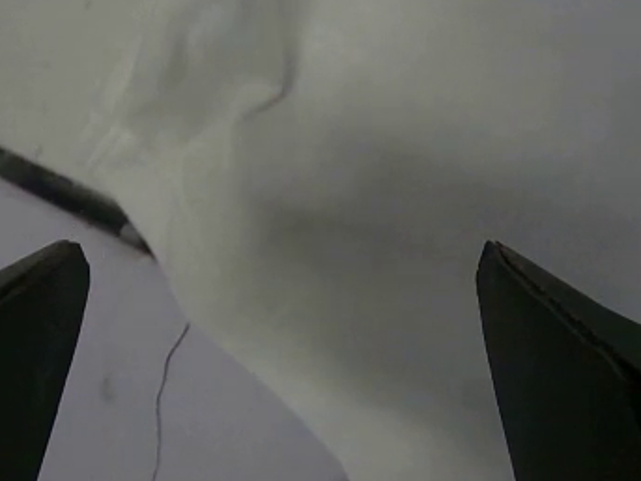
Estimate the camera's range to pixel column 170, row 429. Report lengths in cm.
30.3 cm from the camera.
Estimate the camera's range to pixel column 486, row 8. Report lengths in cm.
17.0 cm from the camera.
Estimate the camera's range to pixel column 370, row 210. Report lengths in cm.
21.4 cm from the camera.
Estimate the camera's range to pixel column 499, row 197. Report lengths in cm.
19.6 cm from the camera.
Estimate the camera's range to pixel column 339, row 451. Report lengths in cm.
27.1 cm from the camera.
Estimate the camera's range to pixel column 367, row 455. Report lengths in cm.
26.6 cm from the camera.
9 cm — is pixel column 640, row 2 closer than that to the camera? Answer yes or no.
no
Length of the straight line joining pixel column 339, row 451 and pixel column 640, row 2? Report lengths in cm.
Close to 18.3 cm.
